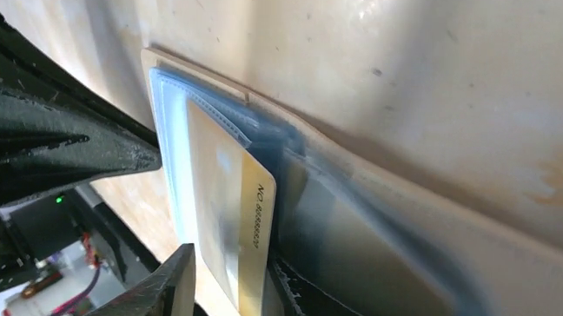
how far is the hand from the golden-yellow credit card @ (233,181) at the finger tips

around 0.036 m

